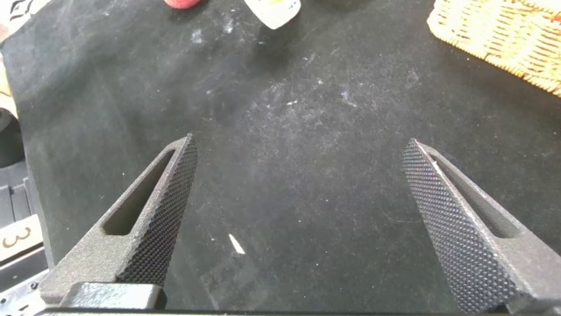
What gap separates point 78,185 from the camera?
1.166ft

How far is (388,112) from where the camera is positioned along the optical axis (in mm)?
256

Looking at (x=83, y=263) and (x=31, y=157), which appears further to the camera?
(x=31, y=157)

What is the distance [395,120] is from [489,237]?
0.613 feet

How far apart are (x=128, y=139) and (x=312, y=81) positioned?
23.8 cm

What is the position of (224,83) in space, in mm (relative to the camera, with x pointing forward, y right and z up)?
(338, -64, 91)

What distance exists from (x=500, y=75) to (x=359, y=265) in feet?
0.64

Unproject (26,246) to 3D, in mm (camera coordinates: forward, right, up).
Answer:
(386, -346, -117)

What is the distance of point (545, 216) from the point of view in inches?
7.48

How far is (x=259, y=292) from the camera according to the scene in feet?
0.77

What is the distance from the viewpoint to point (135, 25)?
1.481 ft

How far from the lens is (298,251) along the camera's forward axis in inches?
9.31

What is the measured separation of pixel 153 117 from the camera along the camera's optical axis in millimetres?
356

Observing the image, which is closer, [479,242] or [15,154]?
[479,242]

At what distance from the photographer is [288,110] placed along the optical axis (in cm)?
29.3

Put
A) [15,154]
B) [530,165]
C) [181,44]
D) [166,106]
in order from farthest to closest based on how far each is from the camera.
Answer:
[15,154] > [181,44] > [166,106] > [530,165]

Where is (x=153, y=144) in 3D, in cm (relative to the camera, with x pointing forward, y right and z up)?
(33.9, -14.9, 2.0)

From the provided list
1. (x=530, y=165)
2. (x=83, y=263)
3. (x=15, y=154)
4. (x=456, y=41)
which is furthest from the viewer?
(x=15, y=154)

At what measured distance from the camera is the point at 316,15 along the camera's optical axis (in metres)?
0.33

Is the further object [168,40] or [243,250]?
[168,40]

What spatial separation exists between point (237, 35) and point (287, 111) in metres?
0.14

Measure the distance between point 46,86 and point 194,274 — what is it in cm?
43.5

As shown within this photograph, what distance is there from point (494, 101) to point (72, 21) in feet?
2.20
